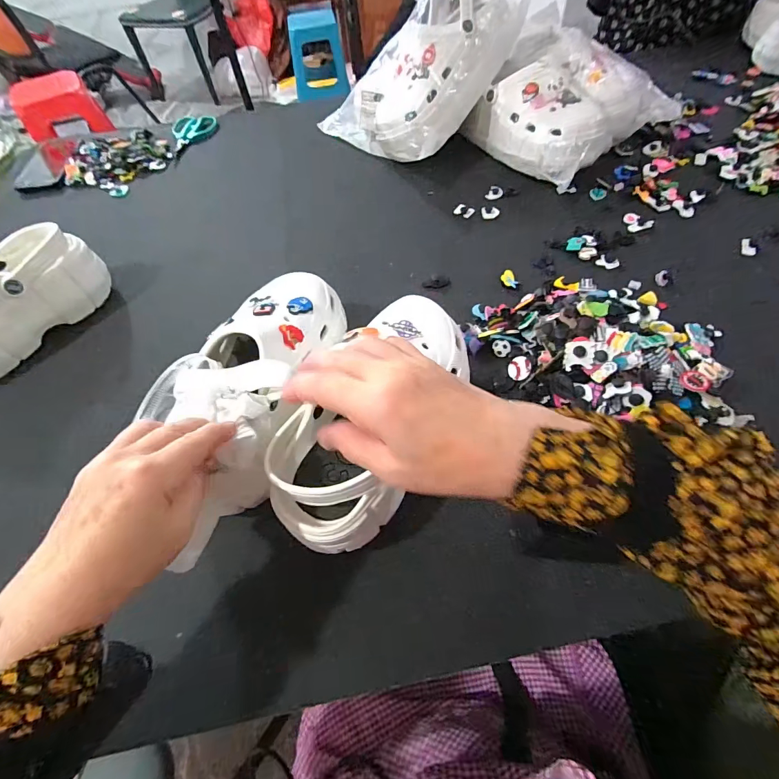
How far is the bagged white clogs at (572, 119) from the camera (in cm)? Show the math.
Edge pixels: (525, 26), (673, 120)
True size ≈ 27.5 cm
Apparent size = √((673 - 525)² + (120 - 26)²) = 175 px
Focal length ≈ 390 px
Distance from the camera = focal length × true size / apparent size = 390 × 27.5 / 175 = 61.3 cm
